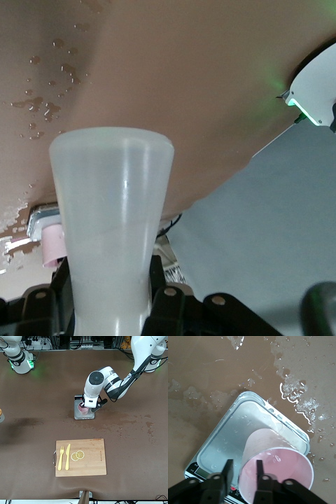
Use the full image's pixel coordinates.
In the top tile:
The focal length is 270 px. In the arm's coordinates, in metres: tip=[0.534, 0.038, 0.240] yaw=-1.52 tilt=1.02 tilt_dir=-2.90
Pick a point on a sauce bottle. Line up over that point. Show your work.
Sauce bottle: at (111, 224)
Spot straight below the gripper: (41, 22)
Gap right in the picture ~ 0.006 m
Gap up in the picture ~ 0.057 m, after correcting for the viewing angle (in raw pixels, the point is below the landing spot)
Picture right, in the arm's axes = (cos(yaw), sin(yaw)) = (cos(-1.52), sin(-1.52)) = (0.051, -0.999)
Picture up, in the arm's axes = (-sin(yaw), cos(yaw)) = (0.999, 0.051)
Move = gap right * picture right + gap up * picture up = 0.006 * (0.051, -0.999) + 0.057 * (0.999, 0.051) = (0.057, -0.003) m
Target = tip + move = (0.534, 0.038) + (0.057, -0.003) = (0.591, 0.035) m
Distance to move = sqrt(0.057**2 + (-0.003)**2) = 0.057 m
Lined up before moving (within 0.02 m)? 0.057 >= 0.02, so no
